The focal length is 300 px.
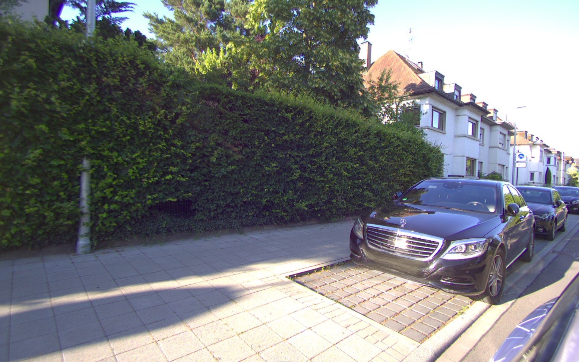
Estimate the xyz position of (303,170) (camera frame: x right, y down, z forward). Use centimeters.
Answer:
(44, -16, 737)

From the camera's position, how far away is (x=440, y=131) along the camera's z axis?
2090cm

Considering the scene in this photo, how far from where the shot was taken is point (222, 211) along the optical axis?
249 inches

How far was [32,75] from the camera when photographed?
3923 mm

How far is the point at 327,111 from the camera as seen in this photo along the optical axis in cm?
749

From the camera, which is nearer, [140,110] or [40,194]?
[40,194]

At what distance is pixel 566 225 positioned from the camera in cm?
979

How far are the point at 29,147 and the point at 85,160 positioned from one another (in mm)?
659

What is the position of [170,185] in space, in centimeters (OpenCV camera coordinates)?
(-204, 14, 531)

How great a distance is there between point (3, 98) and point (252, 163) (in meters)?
3.92

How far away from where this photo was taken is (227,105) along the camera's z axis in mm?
5948

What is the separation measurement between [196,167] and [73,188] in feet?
6.53

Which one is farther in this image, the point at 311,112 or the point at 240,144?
the point at 311,112

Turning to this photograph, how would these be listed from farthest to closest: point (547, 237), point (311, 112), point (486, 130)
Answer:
point (486, 130), point (547, 237), point (311, 112)

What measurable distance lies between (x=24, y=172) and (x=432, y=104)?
2114cm

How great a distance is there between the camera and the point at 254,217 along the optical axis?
6.73 meters

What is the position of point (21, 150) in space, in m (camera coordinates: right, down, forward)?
(-3.52, -0.34, 3.99)

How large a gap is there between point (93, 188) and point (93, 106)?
3.92 ft

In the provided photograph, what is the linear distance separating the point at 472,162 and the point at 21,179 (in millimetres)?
27295

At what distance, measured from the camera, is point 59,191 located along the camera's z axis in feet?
14.1

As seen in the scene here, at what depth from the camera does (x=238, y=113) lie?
606 cm

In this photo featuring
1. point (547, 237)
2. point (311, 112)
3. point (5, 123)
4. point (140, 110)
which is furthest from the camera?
point (547, 237)
